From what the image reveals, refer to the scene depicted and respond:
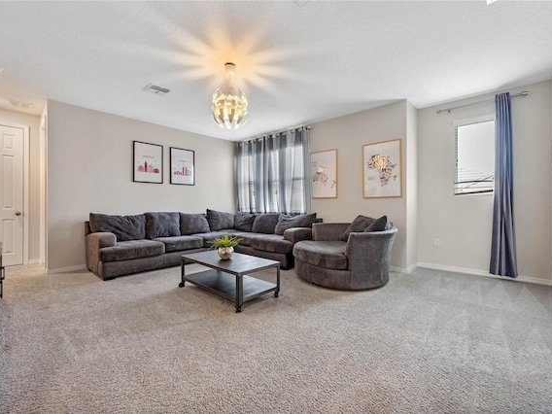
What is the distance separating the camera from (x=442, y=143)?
4.23 metres

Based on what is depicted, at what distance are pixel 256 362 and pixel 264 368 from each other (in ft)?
0.31

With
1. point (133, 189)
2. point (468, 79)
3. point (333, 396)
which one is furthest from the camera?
point (133, 189)

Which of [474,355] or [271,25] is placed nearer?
[474,355]

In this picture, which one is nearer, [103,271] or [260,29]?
[260,29]

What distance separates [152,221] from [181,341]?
3.20 m

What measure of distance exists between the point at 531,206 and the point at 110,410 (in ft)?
16.0

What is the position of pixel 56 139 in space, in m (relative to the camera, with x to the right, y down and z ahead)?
(-3.33, -1.03, 4.09)

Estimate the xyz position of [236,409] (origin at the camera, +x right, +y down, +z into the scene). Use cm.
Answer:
(-20, 104, 137)

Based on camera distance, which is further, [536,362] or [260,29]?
[260,29]

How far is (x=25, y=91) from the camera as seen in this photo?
12.3 feet

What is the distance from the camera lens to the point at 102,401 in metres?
1.42

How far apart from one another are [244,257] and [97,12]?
2.72 metres

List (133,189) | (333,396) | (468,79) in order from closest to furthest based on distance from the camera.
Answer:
(333,396) < (468,79) < (133,189)

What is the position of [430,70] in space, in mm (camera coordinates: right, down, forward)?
(1816, -1610, 3166)

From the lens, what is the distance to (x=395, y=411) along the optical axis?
1.37m

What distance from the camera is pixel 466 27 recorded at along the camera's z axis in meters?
2.39

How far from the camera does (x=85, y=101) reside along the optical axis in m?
4.11

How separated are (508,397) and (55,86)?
5417 millimetres

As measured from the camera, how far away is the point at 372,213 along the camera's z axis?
4461 millimetres

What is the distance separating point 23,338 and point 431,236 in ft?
16.6

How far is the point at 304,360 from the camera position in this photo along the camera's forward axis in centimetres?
181

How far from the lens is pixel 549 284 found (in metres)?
3.43
